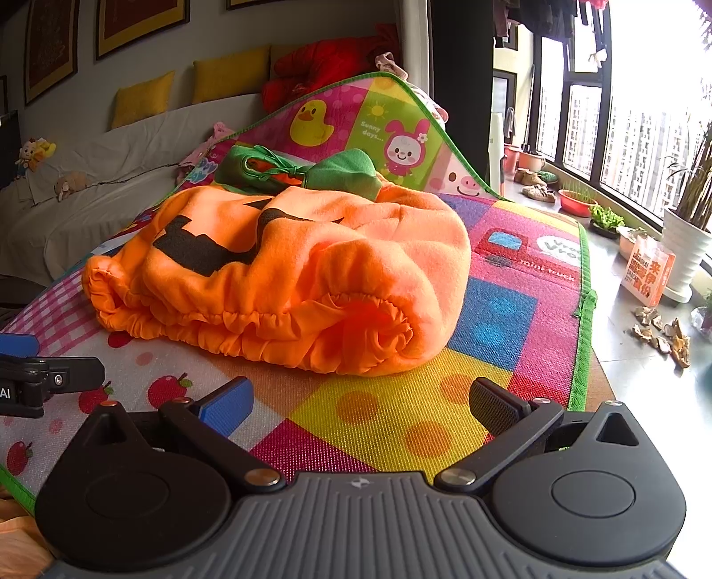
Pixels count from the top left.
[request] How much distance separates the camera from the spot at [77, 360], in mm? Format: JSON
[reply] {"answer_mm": 128}
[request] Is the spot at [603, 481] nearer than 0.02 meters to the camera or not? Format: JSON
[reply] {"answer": false}
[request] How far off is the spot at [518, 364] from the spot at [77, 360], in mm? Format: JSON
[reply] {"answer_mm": 264}
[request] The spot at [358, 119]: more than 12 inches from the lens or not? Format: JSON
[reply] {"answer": true}
